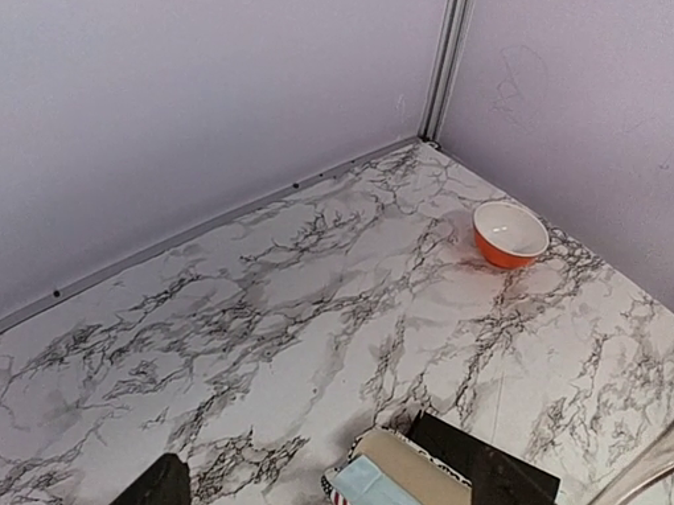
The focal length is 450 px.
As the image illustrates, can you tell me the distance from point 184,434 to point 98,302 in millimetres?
213

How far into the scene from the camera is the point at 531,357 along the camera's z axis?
0.511 metres

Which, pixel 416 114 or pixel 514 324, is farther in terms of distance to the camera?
pixel 416 114

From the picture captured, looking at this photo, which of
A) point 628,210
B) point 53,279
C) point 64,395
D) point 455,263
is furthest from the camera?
point 628,210

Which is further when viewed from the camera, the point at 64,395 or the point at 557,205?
the point at 557,205

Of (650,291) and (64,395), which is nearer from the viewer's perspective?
(64,395)

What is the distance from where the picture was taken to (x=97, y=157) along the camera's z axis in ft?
1.533

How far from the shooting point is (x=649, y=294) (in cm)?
61.2

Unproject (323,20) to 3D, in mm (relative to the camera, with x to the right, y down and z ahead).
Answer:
(-18, -328, 574)

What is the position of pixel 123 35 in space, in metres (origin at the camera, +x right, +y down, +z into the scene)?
(-0.228, -0.233, 0.403)

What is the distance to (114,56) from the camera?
41.1 centimetres

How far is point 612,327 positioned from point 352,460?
0.428m

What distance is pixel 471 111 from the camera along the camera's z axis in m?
0.835

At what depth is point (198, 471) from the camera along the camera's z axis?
14.84 inches

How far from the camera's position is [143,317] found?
1.626 ft

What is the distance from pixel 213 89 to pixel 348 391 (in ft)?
1.311

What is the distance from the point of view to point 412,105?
2.761ft

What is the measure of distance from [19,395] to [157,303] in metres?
0.206

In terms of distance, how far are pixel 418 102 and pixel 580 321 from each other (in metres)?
0.521

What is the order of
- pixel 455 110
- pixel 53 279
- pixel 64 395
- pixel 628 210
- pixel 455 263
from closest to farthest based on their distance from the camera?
pixel 64 395, pixel 53 279, pixel 455 263, pixel 628 210, pixel 455 110

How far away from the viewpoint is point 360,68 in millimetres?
684

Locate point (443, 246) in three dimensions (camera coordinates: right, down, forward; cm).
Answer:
(15.6, -0.8, 64.2)

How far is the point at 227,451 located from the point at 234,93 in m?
0.434
